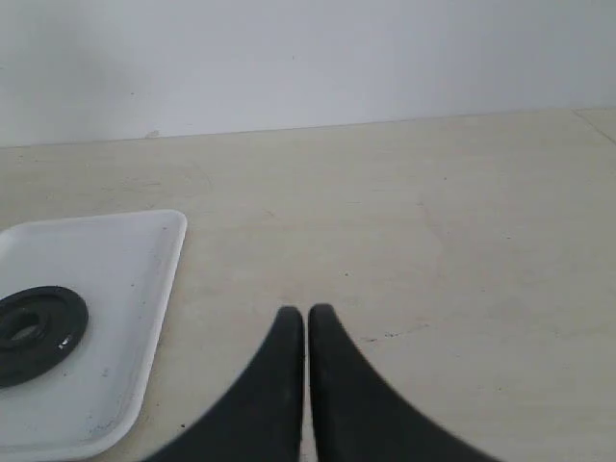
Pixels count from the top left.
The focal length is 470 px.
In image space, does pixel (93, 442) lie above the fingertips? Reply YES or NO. NO
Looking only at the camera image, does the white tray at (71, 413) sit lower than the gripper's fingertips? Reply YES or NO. YES
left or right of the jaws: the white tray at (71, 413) left
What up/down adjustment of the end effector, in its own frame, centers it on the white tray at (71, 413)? down: 6.3 inches
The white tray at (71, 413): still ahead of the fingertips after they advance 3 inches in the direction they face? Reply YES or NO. YES
